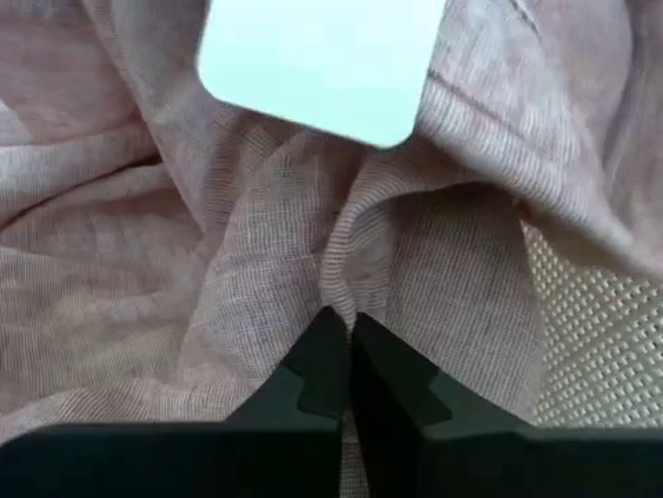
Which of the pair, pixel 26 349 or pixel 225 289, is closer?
pixel 225 289

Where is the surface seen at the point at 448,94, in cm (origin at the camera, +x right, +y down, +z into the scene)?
(2.1, -2.7, 8.1)

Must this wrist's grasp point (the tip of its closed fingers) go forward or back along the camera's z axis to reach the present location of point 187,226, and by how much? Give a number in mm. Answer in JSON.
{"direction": "forward", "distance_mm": 124}

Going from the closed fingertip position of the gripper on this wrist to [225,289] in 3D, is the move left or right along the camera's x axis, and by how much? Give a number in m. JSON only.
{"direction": "left", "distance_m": 0.031}

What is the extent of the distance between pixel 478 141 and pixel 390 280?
4.5 cm

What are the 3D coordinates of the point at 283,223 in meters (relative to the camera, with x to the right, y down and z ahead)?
(-0.012, -0.006, 0.112)

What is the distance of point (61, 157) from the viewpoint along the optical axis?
0.702 feet

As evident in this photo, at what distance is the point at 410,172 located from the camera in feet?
0.34

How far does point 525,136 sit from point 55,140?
0.22m

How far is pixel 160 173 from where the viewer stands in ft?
0.76

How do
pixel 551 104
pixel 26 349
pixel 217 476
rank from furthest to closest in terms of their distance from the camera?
1. pixel 26 349
2. pixel 551 104
3. pixel 217 476

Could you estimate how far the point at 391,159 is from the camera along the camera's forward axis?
10.4 cm

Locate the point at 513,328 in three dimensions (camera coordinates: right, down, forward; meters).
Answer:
(0.049, 0.021, 0.124)

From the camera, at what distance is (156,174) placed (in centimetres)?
23.1

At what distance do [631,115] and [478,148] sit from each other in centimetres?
7.9

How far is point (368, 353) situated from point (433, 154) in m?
0.05

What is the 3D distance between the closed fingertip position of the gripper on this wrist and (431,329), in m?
0.02

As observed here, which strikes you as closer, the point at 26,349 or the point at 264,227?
the point at 264,227

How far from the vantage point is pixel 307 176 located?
11.5 centimetres

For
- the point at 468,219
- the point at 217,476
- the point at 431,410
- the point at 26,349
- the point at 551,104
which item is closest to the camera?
the point at 217,476

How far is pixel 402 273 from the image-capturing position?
4.76 inches

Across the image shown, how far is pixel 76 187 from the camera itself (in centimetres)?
22.4

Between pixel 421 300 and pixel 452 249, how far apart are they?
0.054ft

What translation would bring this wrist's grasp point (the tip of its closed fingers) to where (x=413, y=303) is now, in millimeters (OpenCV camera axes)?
(17, -5, 11)

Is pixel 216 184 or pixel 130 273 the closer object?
pixel 216 184

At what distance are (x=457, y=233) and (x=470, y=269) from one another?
0.01 meters

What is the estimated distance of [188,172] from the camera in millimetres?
155
